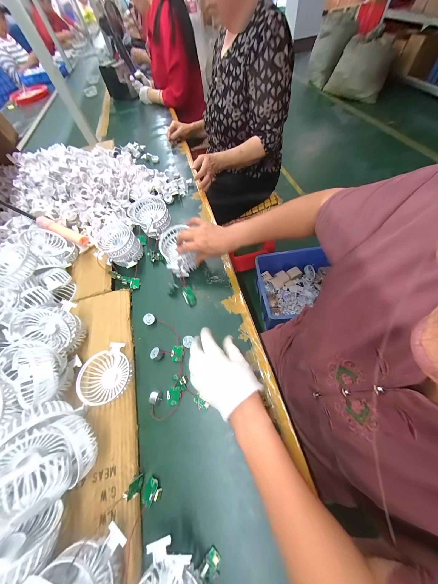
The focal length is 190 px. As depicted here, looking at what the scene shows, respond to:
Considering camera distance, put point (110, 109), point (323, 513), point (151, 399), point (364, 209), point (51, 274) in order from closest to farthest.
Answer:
point (323, 513) → point (364, 209) → point (151, 399) → point (51, 274) → point (110, 109)

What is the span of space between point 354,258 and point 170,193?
580 millimetres

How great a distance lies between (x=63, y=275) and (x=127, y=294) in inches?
6.30

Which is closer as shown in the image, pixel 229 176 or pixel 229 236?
pixel 229 236

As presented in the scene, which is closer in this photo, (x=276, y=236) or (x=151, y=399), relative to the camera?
(x=151, y=399)

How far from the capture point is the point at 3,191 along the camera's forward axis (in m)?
0.67

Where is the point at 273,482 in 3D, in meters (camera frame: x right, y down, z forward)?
(0.058, 0.204, 0.202)

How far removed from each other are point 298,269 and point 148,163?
1026 mm

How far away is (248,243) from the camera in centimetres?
39.9

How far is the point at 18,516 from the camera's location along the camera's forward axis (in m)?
0.21

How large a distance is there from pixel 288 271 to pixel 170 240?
992mm

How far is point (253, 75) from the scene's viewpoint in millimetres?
543

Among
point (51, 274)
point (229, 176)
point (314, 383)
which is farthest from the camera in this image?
point (229, 176)

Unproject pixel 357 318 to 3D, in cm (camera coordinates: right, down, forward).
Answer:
(17.2, 3.3, 23.6)

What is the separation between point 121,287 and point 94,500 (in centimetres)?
37.5

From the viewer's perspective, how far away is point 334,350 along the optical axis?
263 mm

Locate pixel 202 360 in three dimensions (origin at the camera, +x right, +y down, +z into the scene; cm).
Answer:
(-2.5, 10.2, 28.0)

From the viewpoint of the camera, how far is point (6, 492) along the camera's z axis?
212mm

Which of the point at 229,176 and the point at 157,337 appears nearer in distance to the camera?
the point at 157,337

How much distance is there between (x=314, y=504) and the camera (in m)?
0.19

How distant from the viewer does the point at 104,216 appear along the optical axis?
22.53 inches

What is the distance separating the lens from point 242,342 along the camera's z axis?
15.03 inches

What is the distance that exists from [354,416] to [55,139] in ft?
5.07
